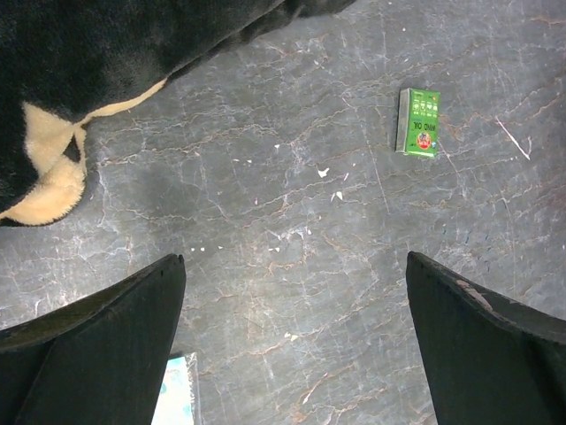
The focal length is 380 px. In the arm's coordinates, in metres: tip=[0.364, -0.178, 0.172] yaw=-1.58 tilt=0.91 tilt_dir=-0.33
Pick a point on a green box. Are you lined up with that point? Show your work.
Green box: pixel (418, 101)
Going straight down, the gripper lands at: (219, 232)
Error right in the image ≈ 0.173 m
Error up in the image ≈ 0.111 m
Image right, in the arm's axes = (cos(yaw), sin(yaw)) = (cos(-1.58), sin(-1.58)) = (-0.009, -1.000)
Image up, in the arm's axes = (-sin(yaw), cos(yaw)) = (1.000, -0.009)
Move = error right × image right + error up × image up = 0.173 × (-0.009, -1.000) + 0.111 × (1.000, -0.009) = (0.109, -0.174) m
Target = tip + move = (0.364, -0.178) + (0.109, -0.174) = (0.473, -0.352) m
Length of the move = √(0.109² + (-0.174)²) = 0.205 m
Lined up (within 0.02 m)? 0.205 ≥ 0.02, so no
